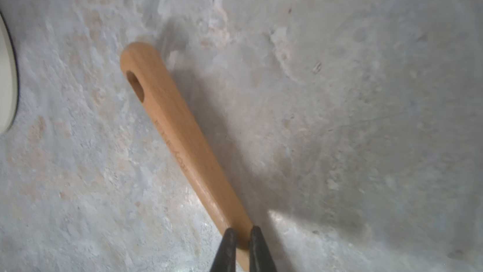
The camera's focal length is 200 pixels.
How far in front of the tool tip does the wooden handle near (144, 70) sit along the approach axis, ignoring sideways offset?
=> Roughly 3.3 centimeters.
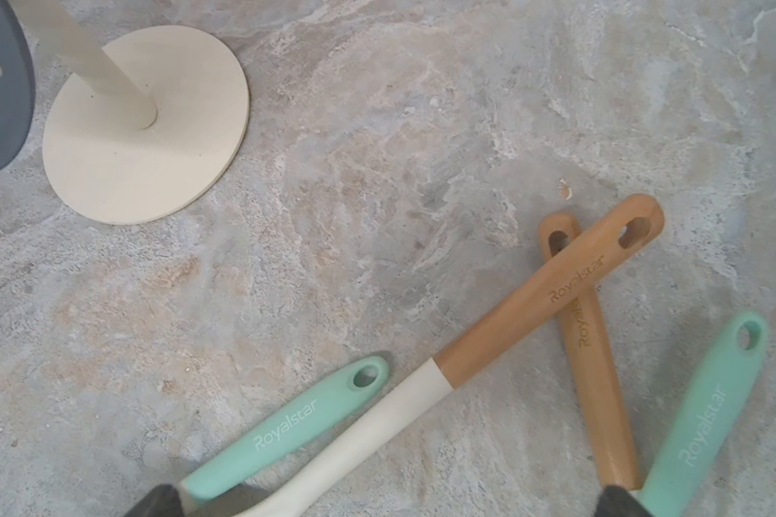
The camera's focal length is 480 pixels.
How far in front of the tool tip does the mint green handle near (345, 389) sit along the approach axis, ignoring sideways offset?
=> Roughly 12.4 centimeters.
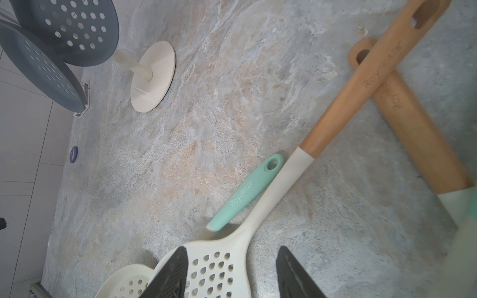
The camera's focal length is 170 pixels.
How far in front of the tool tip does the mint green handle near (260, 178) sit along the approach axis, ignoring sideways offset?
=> Roughly 9.6 centimeters.
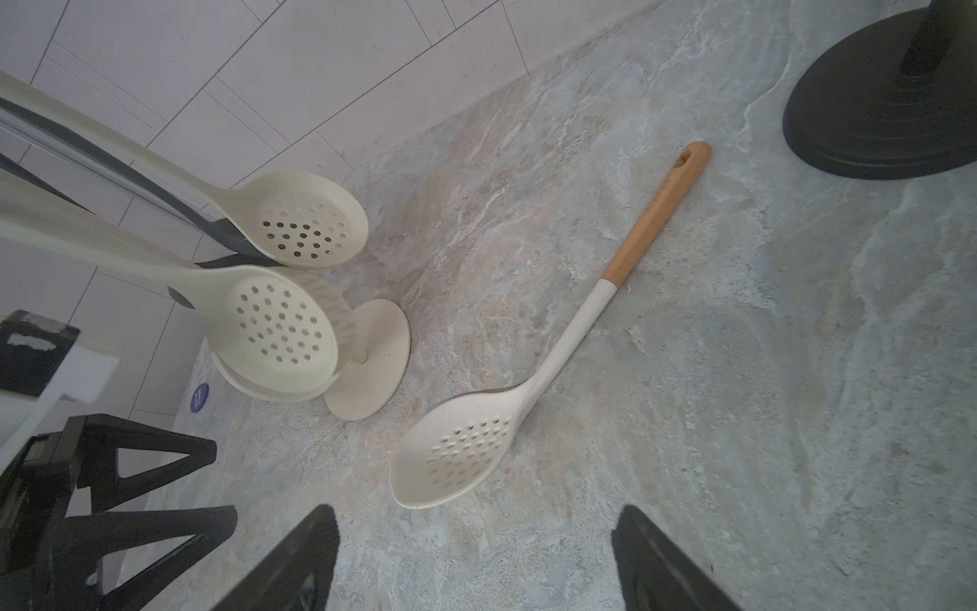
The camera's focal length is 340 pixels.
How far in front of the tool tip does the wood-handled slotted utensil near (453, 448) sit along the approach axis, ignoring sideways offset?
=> Roughly 15.2 centimeters.
